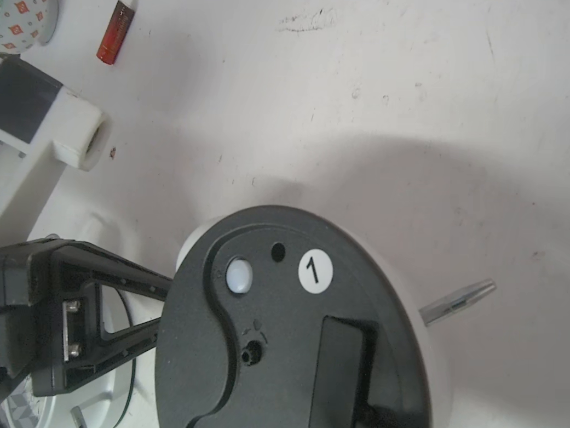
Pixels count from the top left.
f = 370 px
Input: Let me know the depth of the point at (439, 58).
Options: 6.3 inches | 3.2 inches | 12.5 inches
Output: 6.3 inches
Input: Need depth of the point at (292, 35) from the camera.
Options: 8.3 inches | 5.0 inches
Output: 8.3 inches
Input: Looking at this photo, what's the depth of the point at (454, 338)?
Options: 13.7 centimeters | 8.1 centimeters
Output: 13.7 centimeters
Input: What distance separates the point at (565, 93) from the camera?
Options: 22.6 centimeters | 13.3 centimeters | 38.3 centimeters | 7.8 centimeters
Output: 13.3 centimeters
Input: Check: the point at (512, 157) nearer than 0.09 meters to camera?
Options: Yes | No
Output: No
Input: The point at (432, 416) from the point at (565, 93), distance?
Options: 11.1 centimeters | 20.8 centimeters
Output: 11.1 centimeters
